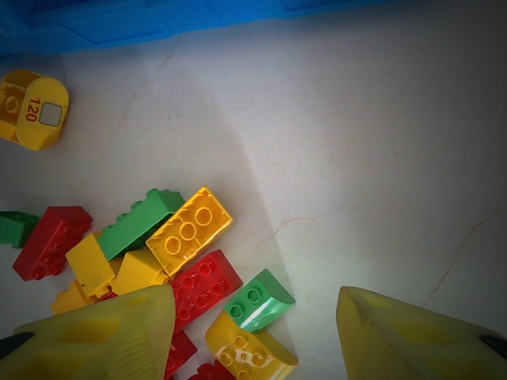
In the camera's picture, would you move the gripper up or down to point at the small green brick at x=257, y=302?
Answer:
down
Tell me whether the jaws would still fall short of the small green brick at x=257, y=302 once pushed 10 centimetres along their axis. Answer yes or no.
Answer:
no
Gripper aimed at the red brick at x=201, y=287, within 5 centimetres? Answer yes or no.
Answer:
no
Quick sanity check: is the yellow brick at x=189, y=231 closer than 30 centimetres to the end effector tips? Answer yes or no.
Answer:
yes
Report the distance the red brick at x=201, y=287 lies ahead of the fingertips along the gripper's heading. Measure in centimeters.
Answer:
9.5 centimetres
